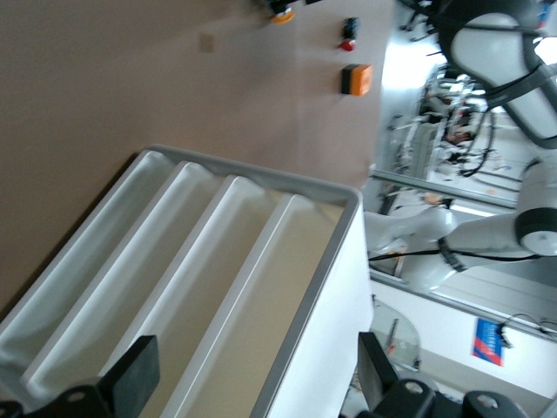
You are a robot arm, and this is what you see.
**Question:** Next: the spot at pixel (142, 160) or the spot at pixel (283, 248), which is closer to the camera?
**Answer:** the spot at pixel (283, 248)

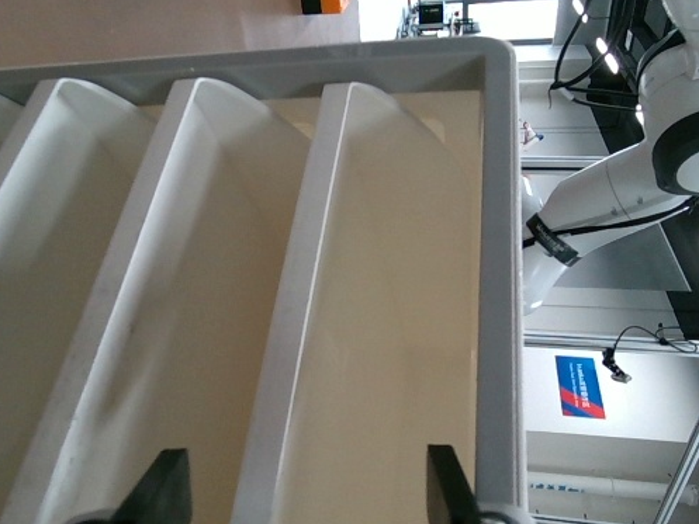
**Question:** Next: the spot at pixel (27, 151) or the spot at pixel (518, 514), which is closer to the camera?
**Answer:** the spot at pixel (518, 514)

